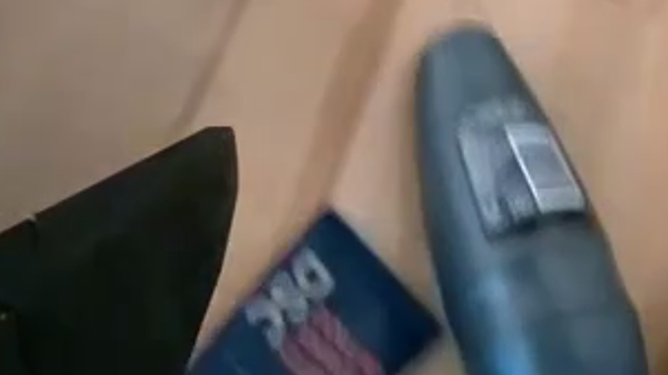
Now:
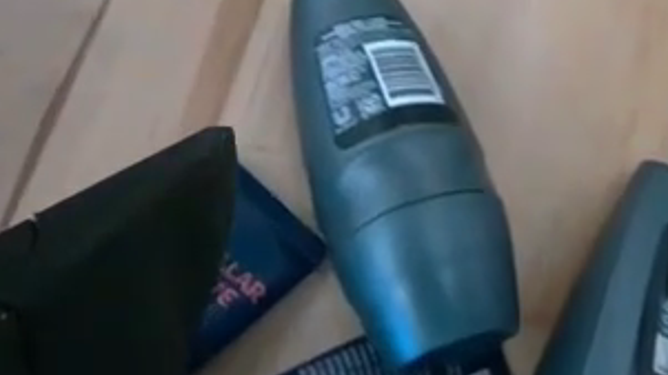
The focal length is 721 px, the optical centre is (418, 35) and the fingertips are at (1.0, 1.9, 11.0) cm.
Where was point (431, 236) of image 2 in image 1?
[576, 359]
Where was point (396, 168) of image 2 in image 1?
[541, 274]
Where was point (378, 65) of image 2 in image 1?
[524, 162]
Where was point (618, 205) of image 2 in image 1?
out of view
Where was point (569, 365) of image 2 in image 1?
out of view
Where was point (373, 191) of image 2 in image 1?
[518, 297]
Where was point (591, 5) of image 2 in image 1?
out of view
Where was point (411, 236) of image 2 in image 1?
[555, 355]
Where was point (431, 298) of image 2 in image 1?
out of view
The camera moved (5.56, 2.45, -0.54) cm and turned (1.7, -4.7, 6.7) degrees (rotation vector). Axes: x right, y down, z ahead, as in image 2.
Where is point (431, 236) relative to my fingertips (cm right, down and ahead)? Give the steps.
In image 1: (576, 359)
Lens distortion: small
Corrected for the turn = (576, 359) rotated by (-1.7, 4.7, -6.7) degrees = (682, 368)
Parallax in x = 682 - 431 = 251 px
Pixels from centre = 682 - 418 = 264 px
Depth = (focal length * move right - pixels from centre * move ahead) / parallax = (721 * 5.56 - 264 * (-0.54)) / 251 = (4008.76 - (-142.56)) / 251 = 4151.32 / 251 = 16.5 cm
Right of the camera = (x - centre x) * depth / focal length = (431 - 418) * 16.5 / 721 = 0.3 cm
Down from the camera = (y - centre y) * depth / focal length = (236 - 35) * 16.5 / 721 = 4.6 cm
Offset = (right, down, depth) - fingertips = (0.3, 4.6, 16.5) - (1.0, 1.9, 11.0) = (-0.7, 2.7, 5.5) cm
Between the fingers? no
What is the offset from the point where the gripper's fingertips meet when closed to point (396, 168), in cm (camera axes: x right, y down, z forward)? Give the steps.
In image 1: (541, 274)
Lens distortion: small
Corrected for the turn = (541, 274) rotated by (-1.7, 4.7, -6.7) degrees = (634, 283)
Parallax in x = 634 - 396 = 238 px
Pixels from centre = 634 - 418 = 216 px
Depth = (focal length * move right - pixels from centre * move ahead) / parallax = (721 * 5.56 - 216 * (-0.54)) / 238 = (4008.76 - (-116.64)) / 238 = 4125.4 / 238 = 17.3 cm
Right of the camera = (x - centre x) * depth / focal length = (396 - 418) * 17.3 / 721 = -0.5 cm
Down from the camera = (y - centre y) * depth / focal length = (168 - 35) * 17.3 / 721 = 3.2 cm
Offset = (right, down, depth) - fingertips = (-0.5, 3.2, 17.3) - (1.0, 1.9, 11.0) = (-1.5, 1.3, 6.3) cm
Between the fingers? no
